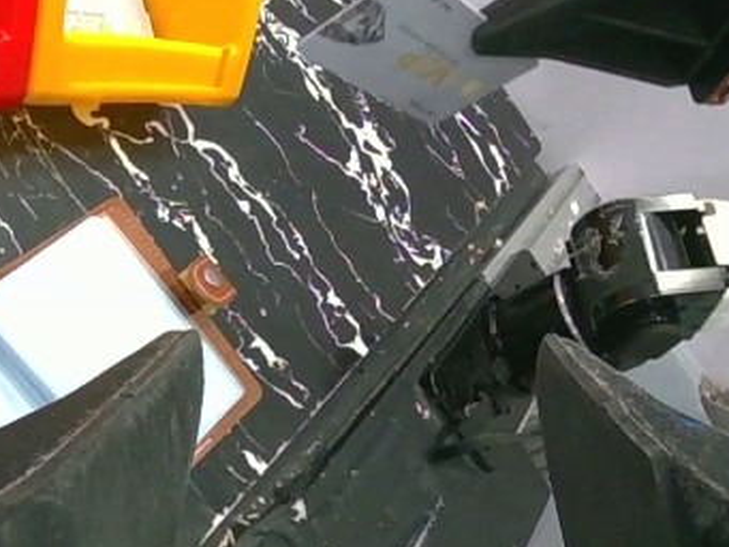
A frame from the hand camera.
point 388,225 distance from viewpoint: 527 millimeters
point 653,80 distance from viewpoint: 305 millimeters
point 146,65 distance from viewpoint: 368 millimeters
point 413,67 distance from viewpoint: 300 millimeters
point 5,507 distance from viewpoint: 74 millimeters
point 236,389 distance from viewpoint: 349 millimeters
